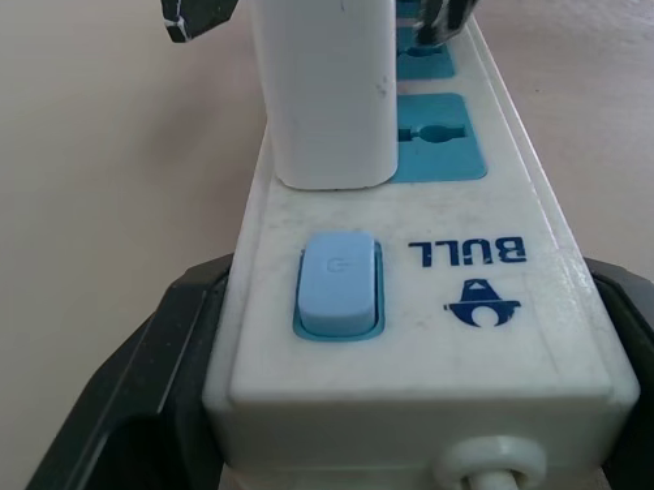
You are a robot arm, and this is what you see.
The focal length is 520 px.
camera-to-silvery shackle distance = Not found.
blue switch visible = True.
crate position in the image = Not in frame.
